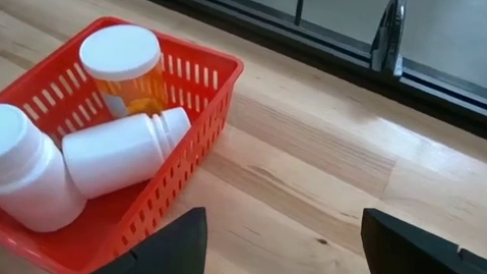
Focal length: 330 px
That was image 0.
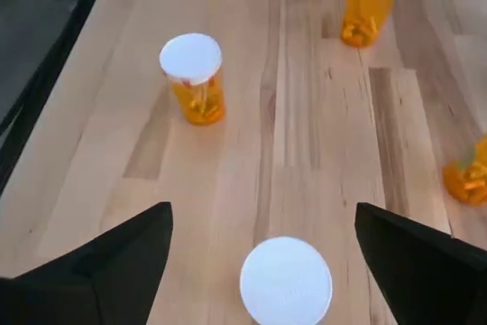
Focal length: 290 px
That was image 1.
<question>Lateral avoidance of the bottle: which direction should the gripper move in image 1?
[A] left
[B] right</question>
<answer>[A]</answer>
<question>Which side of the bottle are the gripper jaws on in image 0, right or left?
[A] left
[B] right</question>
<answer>[B]</answer>
